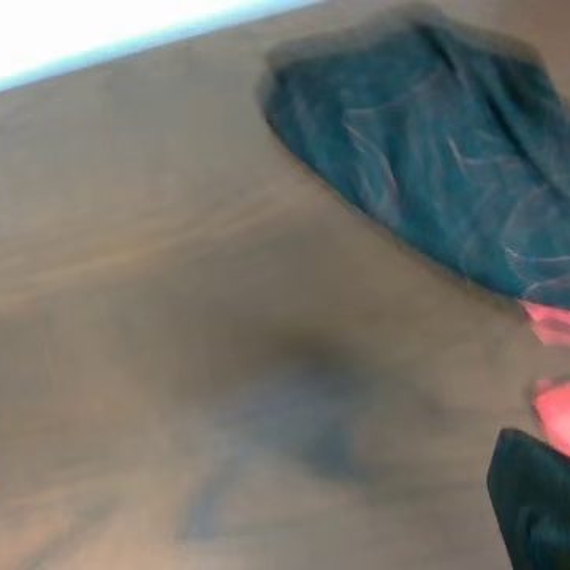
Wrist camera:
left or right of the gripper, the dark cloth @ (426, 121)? right
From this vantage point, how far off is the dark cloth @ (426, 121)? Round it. 17 inches
